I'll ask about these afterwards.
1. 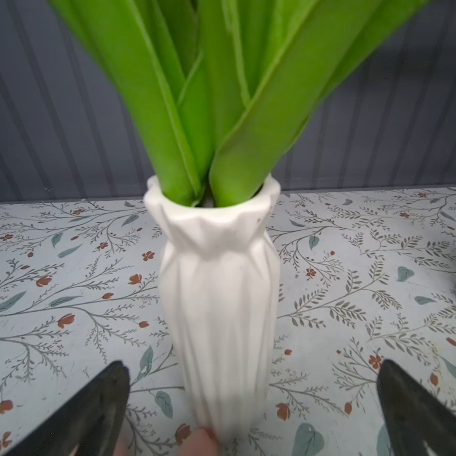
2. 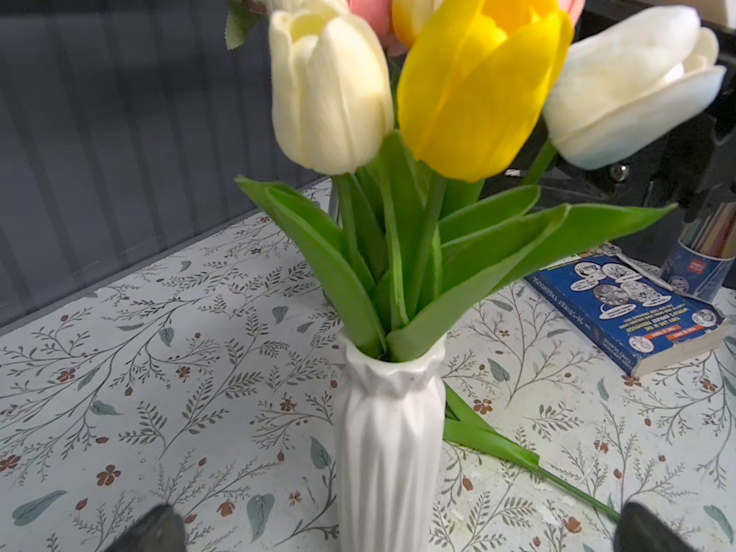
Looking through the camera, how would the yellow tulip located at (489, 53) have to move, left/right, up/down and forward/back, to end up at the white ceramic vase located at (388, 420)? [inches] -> 0.9 in to the left; 4.1 in down; 4.6 in forward
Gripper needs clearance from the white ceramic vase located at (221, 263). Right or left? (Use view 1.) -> Right
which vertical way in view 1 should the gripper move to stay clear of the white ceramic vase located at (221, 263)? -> Down
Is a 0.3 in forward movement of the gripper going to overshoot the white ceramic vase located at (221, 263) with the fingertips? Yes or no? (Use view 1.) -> No
